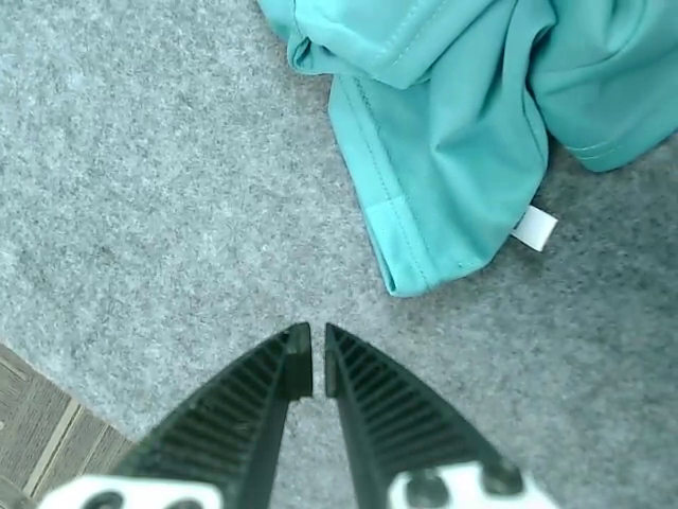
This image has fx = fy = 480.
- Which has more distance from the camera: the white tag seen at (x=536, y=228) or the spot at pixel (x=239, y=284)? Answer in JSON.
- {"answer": "spot at pixel (x=239, y=284)"}
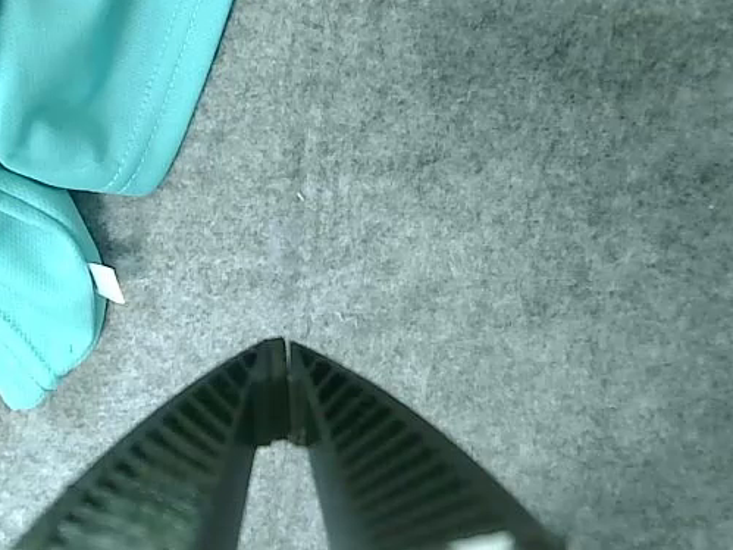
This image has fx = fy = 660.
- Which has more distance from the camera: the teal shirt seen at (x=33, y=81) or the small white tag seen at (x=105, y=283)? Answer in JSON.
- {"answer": "small white tag"}
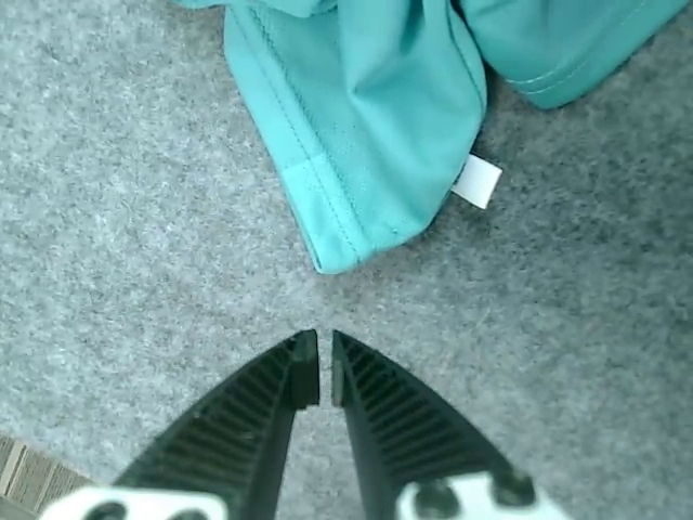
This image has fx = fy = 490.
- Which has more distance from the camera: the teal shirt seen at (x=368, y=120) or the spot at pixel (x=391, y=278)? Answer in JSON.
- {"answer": "spot at pixel (x=391, y=278)"}
